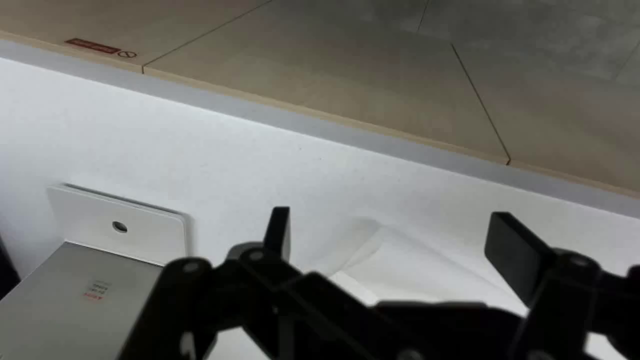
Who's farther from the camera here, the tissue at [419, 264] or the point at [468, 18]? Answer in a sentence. That's the point at [468, 18].
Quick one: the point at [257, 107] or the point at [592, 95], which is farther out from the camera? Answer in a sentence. I think the point at [592, 95].
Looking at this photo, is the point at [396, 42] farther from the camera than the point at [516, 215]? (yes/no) yes
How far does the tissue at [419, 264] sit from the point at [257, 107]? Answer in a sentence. The distance is about 0.270 meters.
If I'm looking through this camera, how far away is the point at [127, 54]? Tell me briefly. Somewhere near 0.498 meters.
